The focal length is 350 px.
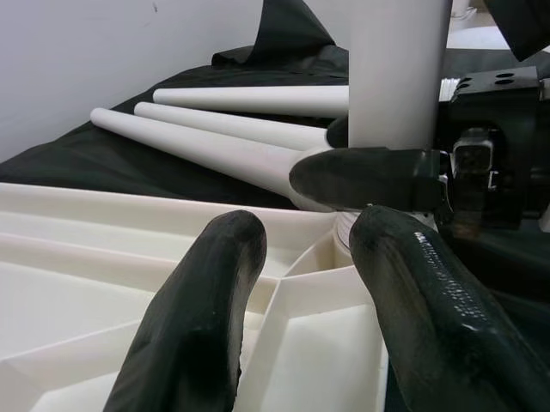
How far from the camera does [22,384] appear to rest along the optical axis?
0.173 metres

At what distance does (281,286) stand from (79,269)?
0.531 feet

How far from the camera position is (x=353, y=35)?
13.9cm

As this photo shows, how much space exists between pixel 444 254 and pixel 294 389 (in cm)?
11.6

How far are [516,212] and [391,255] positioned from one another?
0.284 feet

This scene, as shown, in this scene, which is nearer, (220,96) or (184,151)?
(184,151)

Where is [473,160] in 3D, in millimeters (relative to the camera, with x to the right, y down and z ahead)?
(71, -17, 123)

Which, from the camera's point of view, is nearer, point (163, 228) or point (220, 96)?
point (163, 228)

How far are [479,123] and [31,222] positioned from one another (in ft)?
1.186

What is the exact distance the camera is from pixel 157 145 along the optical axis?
387 mm

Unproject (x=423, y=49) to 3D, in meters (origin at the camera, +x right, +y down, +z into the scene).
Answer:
(0.056, -0.060, 0.131)

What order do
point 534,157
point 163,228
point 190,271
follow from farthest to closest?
1. point 163,228
2. point 534,157
3. point 190,271

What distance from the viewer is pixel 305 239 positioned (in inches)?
8.36

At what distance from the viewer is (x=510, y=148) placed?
0.122 metres

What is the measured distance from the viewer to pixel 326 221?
202mm

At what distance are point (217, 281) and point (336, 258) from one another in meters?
0.135

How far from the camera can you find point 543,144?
0.386 feet

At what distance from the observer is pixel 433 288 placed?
0.061m

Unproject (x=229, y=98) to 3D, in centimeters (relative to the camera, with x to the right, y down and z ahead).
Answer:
(-6.2, -14.2, 45.3)

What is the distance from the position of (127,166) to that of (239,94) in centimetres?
16.6

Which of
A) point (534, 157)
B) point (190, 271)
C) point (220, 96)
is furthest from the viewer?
point (220, 96)

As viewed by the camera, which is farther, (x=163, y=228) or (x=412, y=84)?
(x=163, y=228)

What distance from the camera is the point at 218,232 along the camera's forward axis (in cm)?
8.0
